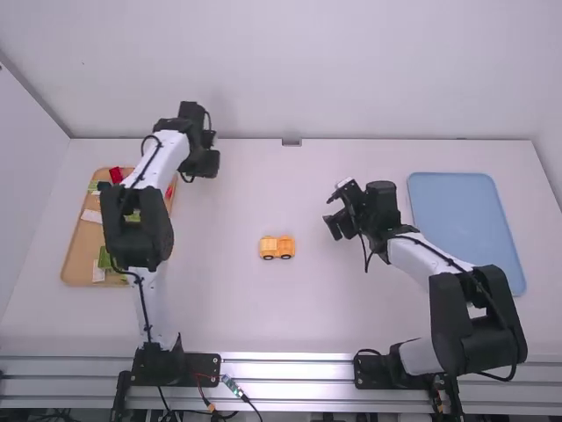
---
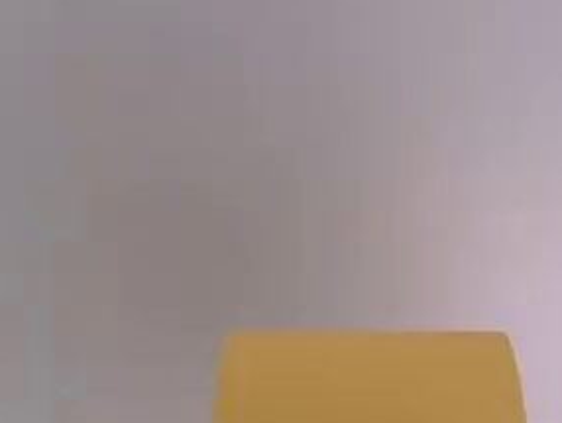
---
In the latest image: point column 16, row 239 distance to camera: 19.1 cm
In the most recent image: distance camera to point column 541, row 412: 18.2 cm
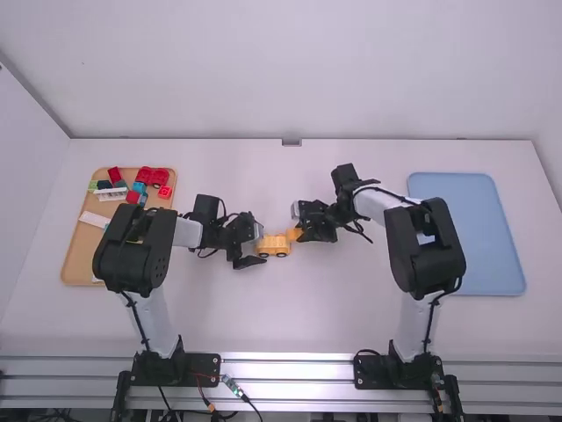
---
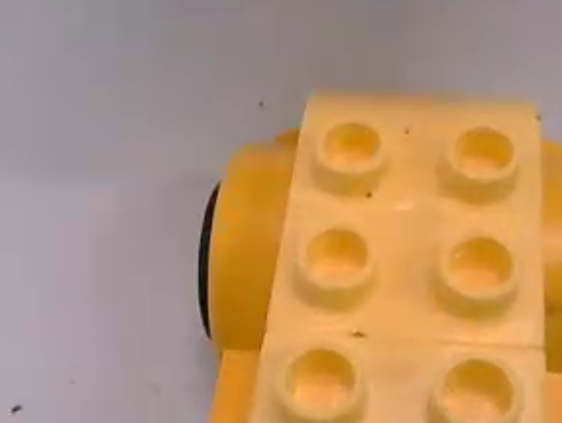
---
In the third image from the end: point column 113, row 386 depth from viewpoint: 19.1 cm
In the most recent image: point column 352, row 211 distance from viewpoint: 9.6 cm
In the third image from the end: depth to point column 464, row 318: 18.3 cm
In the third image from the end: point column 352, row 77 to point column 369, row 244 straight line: 3.9 cm
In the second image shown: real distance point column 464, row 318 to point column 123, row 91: 9.7 cm
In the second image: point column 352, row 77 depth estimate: 18.1 cm
